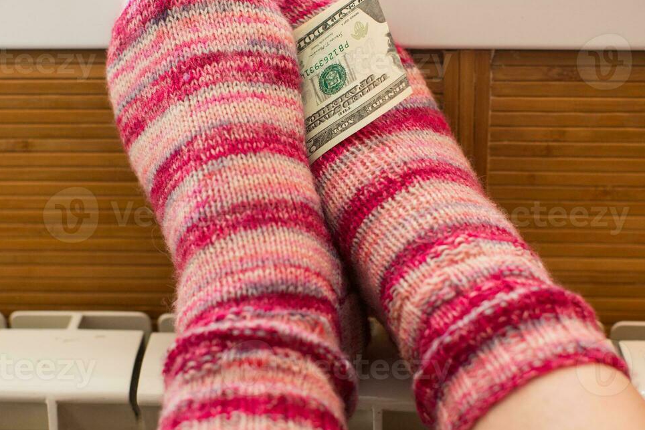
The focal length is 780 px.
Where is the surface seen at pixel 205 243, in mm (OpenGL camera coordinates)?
(-83, -20, -548)

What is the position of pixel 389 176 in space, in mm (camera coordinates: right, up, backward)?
(53, 30, -621)

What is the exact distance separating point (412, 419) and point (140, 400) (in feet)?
0.66

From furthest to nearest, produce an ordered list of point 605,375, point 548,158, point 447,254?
point 548,158 > point 447,254 > point 605,375

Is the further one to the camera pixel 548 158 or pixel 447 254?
pixel 548 158

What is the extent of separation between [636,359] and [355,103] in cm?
29

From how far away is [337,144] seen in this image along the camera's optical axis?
0.66 m

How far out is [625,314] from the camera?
0.66 m

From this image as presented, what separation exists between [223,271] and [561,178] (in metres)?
0.29

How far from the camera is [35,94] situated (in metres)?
0.61

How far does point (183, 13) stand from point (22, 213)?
21 centimetres

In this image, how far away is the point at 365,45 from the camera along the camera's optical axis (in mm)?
601

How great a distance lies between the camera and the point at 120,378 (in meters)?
0.54

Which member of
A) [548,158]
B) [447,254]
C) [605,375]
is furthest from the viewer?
[548,158]

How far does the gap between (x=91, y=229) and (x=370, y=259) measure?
24 centimetres

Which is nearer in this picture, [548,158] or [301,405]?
[301,405]

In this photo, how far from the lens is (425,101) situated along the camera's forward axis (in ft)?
2.07

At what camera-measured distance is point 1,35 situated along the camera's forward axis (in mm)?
582

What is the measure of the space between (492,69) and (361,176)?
13 cm

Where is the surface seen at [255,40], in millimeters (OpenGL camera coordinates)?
(-55, 143, -644)

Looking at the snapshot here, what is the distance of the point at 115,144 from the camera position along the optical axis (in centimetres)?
65

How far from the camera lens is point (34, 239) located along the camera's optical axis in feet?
2.12

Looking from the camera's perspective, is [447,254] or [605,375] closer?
[605,375]
